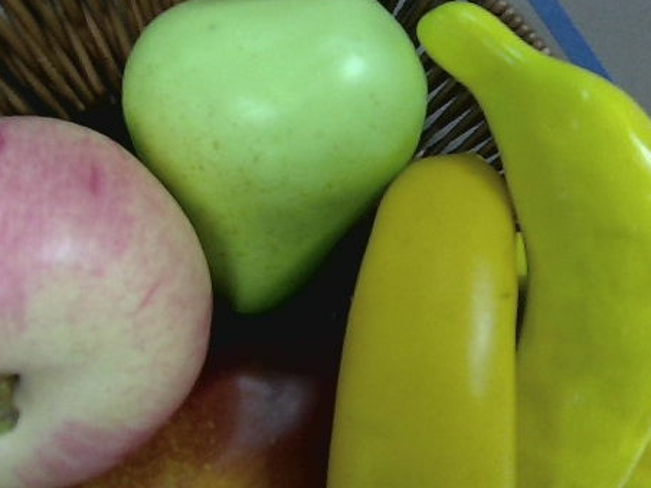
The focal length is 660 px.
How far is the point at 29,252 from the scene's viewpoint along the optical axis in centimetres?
12.0

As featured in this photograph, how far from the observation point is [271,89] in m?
0.150

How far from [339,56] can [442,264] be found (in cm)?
5.4

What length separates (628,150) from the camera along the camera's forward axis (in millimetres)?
133

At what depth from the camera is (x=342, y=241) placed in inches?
6.90

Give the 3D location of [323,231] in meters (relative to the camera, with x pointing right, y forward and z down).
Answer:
(-0.001, 0.168, -0.003)

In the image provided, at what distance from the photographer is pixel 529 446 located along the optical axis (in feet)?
0.448

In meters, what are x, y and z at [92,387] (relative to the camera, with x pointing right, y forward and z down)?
(-0.045, 0.130, 0.028)

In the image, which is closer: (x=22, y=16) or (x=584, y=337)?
(x=584, y=337)

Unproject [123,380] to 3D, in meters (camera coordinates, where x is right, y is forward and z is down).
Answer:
(-0.040, 0.131, 0.027)

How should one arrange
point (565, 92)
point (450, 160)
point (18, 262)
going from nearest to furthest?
point (18, 262) → point (565, 92) → point (450, 160)

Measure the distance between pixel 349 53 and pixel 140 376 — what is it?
85 mm

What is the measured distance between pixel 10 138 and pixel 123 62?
0.073 m

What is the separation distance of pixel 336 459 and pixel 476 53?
0.095 metres

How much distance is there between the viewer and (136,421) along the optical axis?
0.135 metres

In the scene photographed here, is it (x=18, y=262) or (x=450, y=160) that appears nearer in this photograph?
(x=18, y=262)

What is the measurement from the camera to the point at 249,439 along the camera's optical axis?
0.512ft

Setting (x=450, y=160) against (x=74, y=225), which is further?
(x=450, y=160)

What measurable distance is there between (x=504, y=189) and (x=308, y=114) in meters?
0.049

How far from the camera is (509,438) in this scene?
0.429 ft

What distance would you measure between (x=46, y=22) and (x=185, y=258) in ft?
0.273

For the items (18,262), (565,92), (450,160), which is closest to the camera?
(18,262)

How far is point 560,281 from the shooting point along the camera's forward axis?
0.140 m
